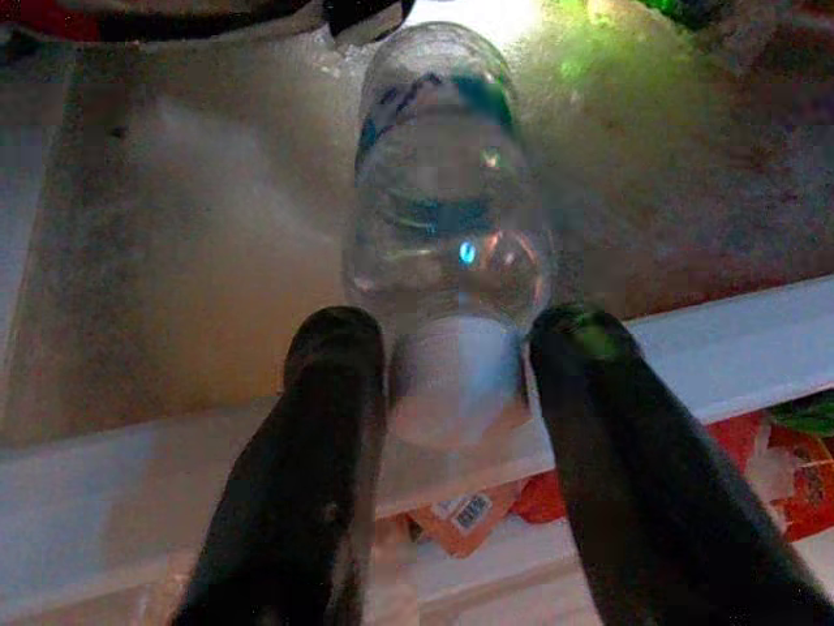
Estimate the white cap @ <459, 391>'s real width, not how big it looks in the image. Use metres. Somewhere near 0.024 m.
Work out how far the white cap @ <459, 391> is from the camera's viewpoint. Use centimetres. Estimated at 9.4 cm.
